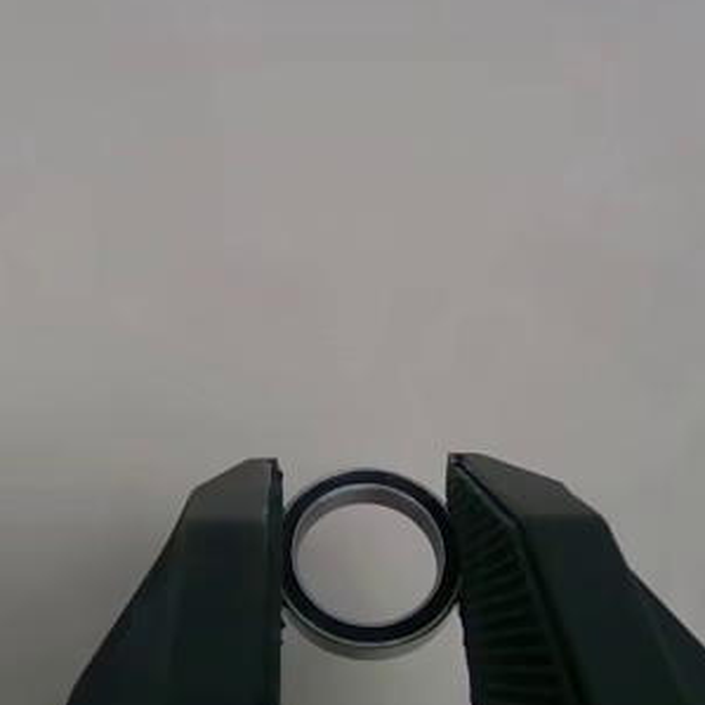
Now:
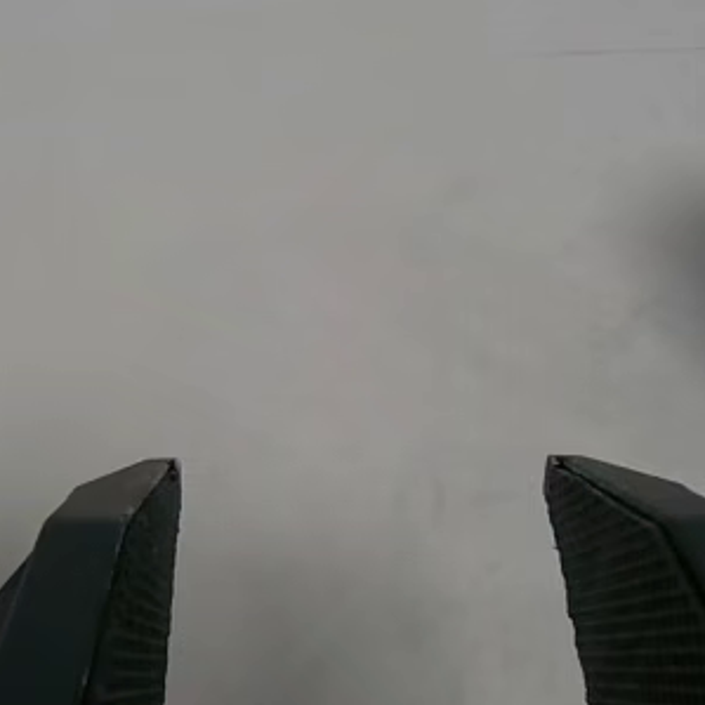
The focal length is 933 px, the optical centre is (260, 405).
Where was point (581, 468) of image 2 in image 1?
on the gripper
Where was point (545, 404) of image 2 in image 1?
out of view
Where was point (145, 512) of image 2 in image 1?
on the gripper
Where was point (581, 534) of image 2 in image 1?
on the gripper
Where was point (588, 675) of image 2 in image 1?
on the gripper
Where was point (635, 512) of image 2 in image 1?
on the gripper
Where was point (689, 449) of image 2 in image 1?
out of view
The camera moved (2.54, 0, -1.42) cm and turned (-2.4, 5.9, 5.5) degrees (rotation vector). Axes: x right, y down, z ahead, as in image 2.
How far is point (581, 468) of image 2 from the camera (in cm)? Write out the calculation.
Match in image 1: it moves with the camera, so can't triangulate
Depth ≈ 9.5 cm
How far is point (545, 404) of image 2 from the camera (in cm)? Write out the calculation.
Match in image 1: out of view, so can't triangulate
Depth ≈ 18.4 cm
